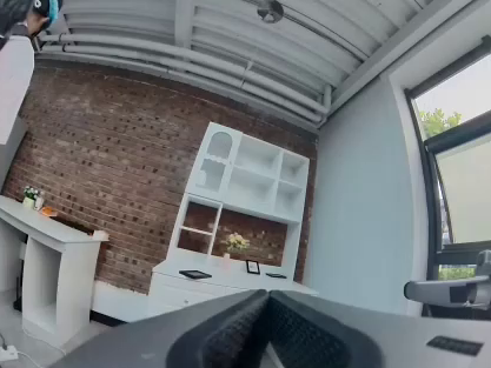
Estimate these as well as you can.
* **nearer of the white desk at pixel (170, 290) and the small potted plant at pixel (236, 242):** the white desk
